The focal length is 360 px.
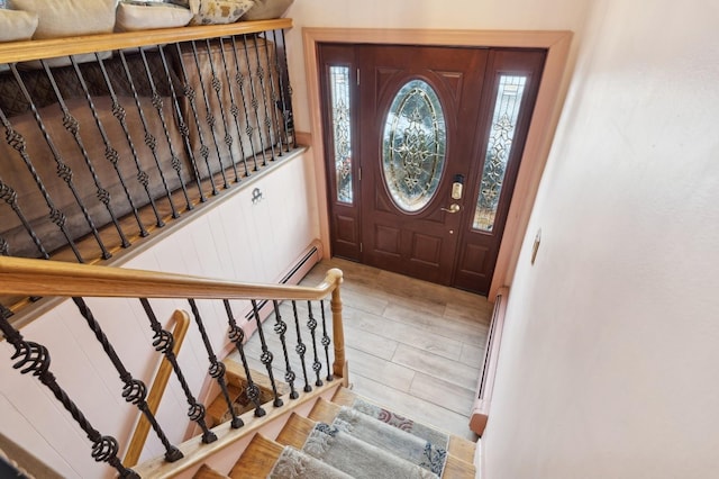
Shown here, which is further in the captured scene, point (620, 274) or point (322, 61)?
point (322, 61)

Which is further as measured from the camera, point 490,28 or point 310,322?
point 490,28

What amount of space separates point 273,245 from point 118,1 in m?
1.86

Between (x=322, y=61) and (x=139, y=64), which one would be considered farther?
(x=322, y=61)

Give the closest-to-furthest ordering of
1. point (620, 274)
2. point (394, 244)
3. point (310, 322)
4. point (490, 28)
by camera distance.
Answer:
point (620, 274), point (310, 322), point (490, 28), point (394, 244)

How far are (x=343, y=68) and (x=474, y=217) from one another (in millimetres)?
1620

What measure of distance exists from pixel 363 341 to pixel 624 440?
8.21 feet

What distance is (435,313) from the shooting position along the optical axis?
3156 mm

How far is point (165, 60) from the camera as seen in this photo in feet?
6.67

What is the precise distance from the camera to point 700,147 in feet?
1.49

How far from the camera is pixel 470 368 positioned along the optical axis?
2.70 metres

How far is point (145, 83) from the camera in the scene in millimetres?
1992

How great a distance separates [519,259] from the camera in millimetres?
2648

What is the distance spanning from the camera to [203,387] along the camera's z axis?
247cm

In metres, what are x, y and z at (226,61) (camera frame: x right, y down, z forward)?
(-0.91, -1.22, 2.44)

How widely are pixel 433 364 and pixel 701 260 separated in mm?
2504

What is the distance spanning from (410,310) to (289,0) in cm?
263

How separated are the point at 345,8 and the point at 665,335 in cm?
280

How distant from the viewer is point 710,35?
19.1 inches

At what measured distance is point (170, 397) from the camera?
7.04ft

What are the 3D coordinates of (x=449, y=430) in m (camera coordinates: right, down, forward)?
(0.59, 1.24, 2.33)

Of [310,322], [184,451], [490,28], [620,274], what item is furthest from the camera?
[490,28]

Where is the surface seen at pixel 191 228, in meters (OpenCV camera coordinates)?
(-1.03, -0.07, 2.19)
